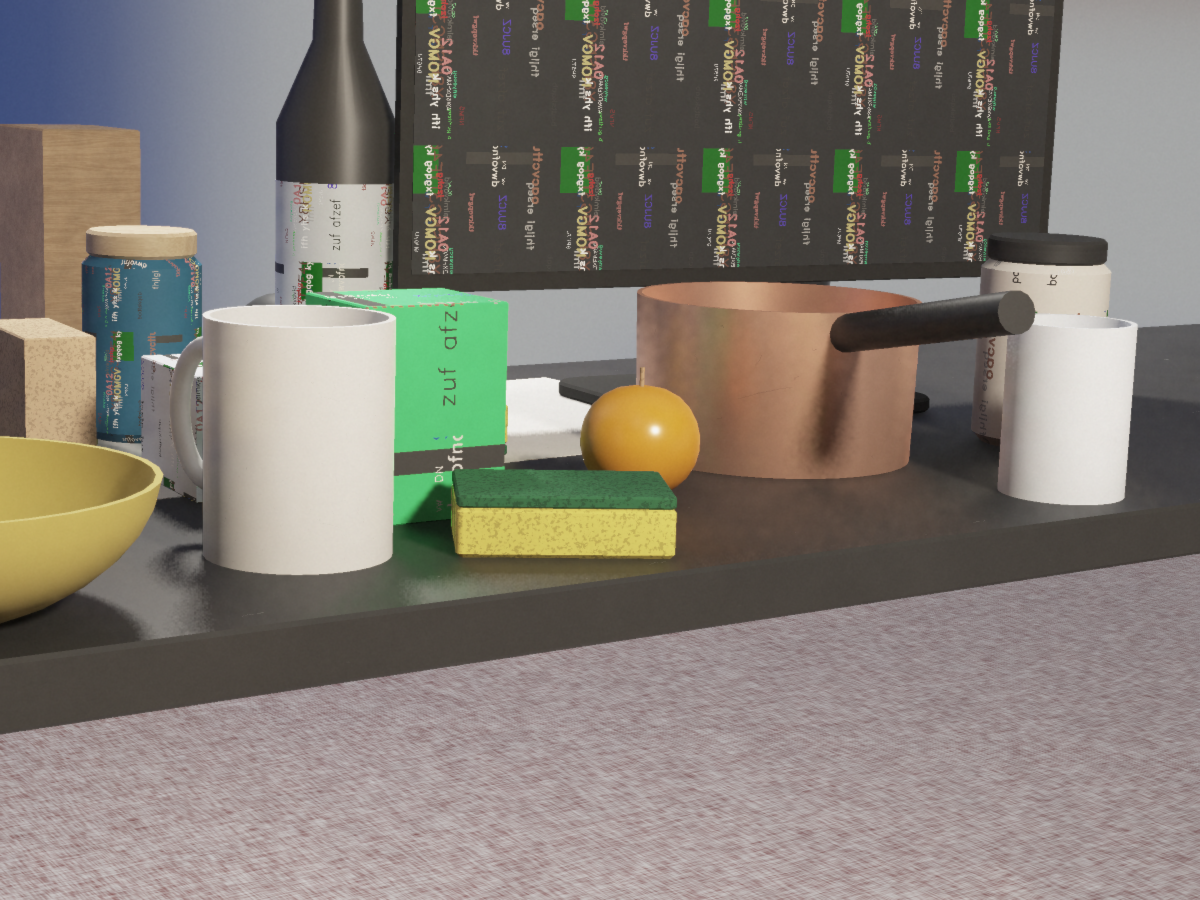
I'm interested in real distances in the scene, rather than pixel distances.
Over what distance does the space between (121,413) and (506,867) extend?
199.2 centimetres

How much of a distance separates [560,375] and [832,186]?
25.1cm

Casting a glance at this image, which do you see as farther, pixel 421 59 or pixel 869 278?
pixel 869 278

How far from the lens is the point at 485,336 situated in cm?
107.9

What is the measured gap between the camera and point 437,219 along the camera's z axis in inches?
53.10

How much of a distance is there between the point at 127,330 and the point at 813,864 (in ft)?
7.038

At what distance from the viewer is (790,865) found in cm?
318.6

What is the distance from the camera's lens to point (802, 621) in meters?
4.599

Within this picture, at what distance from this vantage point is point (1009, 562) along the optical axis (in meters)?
1.115

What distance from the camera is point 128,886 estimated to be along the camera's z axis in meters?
3.023

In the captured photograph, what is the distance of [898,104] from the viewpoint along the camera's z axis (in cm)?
151.9

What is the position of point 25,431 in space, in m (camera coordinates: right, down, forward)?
(-0.279, -0.009, 1.046)

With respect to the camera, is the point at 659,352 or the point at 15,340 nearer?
the point at 15,340

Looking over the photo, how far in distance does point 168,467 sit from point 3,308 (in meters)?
3.714

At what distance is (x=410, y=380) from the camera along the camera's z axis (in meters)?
1.059

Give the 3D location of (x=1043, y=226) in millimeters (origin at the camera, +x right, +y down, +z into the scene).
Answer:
(331, -167, 1608)

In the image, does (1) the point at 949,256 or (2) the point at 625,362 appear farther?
(2) the point at 625,362

